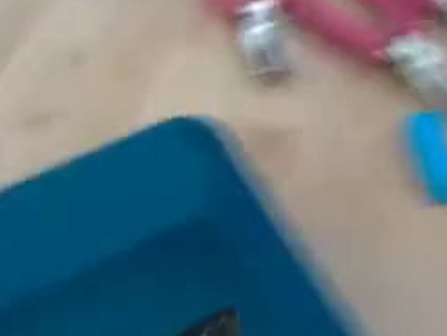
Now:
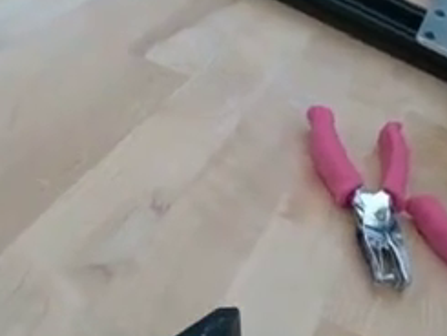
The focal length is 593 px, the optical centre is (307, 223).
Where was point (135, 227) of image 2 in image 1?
[60, 80]
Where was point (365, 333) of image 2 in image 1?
[255, 117]
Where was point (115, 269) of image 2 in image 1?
[48, 115]
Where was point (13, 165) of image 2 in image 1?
out of view
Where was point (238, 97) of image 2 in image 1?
out of view
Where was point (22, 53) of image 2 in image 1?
out of view
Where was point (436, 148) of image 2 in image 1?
out of view
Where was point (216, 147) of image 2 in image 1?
out of view
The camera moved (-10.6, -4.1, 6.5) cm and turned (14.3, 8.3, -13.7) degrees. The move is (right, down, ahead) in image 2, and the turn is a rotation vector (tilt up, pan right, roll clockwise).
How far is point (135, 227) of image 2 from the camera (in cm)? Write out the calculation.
Match in image 1: (60, 80)
Lens distortion: small
Without the rotation = (60, 80) rotated by (-14.3, -8.3, 13.7) degrees = (-9, 159)
Shift in x = -9 - 135 = -144 px
Pixels from centre = -9 - 307 = -316 px
Depth = (focal length * move right - pixels from centre * move ahead) / shift = (593 * (-10.6) - (-316) * 6.5) / (-144) = (-6285.8 - (-2054)) / (-144) = -4231.8 / (-144) = 29.4 cm
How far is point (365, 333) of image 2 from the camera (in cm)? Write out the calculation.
Match in image 1: (255, 117)
Lens distortion: small
Without the rotation = (255, 117) rotated by (-14.3, -8.3, 13.7) degrees = (178, 245)
Shift in x = 178 - 365 = -187 px
Pixels from centre = 178 - 307 = -129 px
Depth = (focal length * move right - pixels from centre * move ahead) / shift = (593 * (-10.6) - (-129) * 6.5) / (-187) = (-6285.8 - (-838.5)) / (-187) = -5447.3 / (-187) = 29.1 cm
